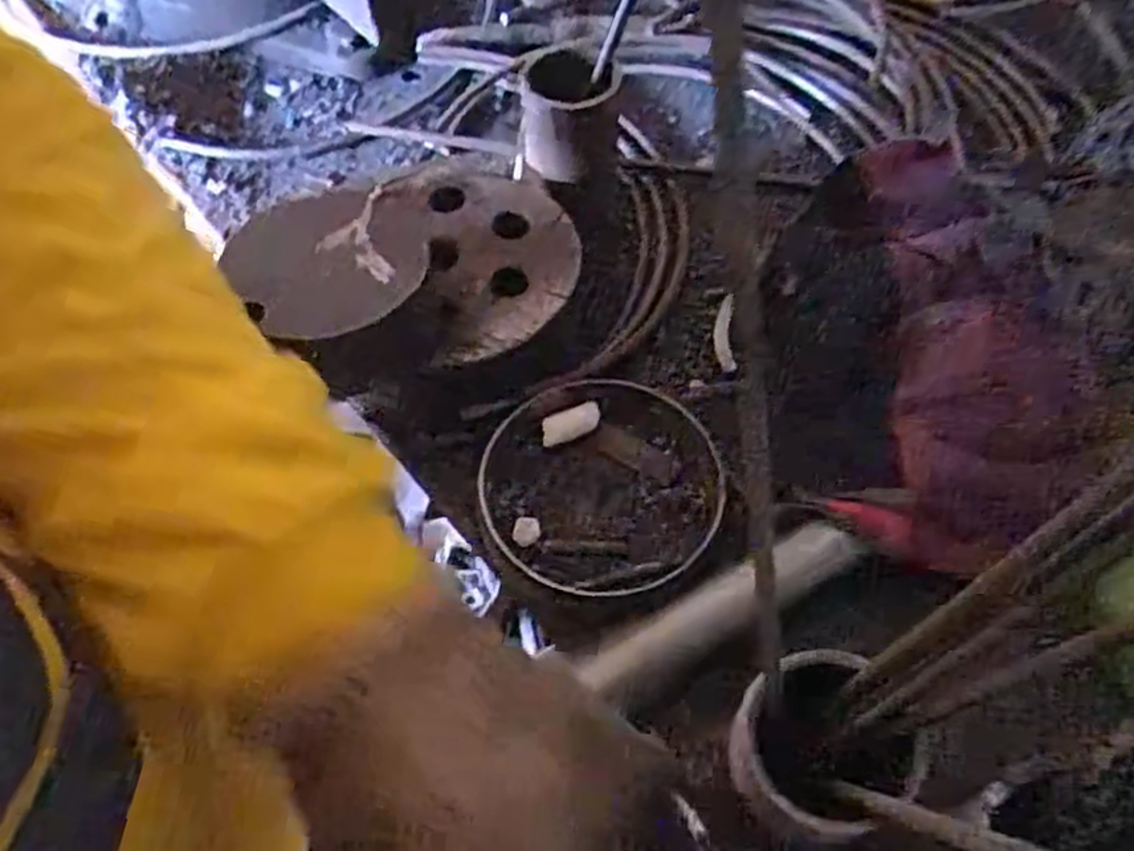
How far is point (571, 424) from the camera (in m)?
0.354
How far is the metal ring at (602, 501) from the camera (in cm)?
33.5
